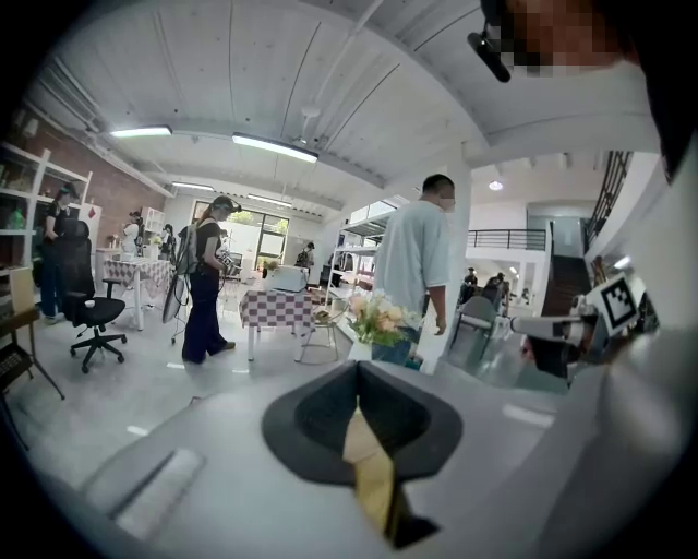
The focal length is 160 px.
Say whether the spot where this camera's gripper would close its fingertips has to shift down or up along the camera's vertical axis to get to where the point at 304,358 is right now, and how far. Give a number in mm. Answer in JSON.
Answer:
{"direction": "down", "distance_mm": 862}

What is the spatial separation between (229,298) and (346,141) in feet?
12.083

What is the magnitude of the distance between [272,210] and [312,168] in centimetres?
216.9

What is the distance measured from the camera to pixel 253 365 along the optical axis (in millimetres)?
1398

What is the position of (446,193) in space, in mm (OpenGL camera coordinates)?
(560, 510, -838)

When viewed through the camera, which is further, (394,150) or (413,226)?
(394,150)

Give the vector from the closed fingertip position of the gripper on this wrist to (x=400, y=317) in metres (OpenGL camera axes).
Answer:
(0.118, -0.047, -0.306)

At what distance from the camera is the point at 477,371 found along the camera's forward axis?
150.3 centimetres

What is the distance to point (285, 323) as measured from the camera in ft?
5.077

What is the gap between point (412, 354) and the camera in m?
1.737

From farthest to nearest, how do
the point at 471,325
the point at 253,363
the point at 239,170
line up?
the point at 239,170 > the point at 471,325 > the point at 253,363

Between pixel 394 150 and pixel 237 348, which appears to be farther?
pixel 394 150

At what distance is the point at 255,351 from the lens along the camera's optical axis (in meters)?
1.642

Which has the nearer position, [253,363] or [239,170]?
[253,363]

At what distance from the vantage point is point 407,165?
222.8cm

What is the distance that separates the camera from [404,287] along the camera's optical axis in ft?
2.648

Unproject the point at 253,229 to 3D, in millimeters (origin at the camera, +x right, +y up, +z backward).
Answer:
(-2857, 1423, -4219)

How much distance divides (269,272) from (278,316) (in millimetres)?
434

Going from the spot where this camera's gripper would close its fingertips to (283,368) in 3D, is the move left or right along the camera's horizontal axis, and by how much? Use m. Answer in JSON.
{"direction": "left", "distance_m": 0.718}

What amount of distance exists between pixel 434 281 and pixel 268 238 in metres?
4.712

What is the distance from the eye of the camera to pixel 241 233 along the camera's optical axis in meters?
4.092

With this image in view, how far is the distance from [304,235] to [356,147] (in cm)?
306.3

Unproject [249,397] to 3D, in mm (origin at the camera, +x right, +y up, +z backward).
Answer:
(-820, -944, -1005)

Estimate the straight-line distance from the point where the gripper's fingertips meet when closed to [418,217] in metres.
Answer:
0.811

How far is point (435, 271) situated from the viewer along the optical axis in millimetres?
744

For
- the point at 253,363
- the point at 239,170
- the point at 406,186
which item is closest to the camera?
the point at 253,363

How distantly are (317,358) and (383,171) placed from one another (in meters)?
3.071
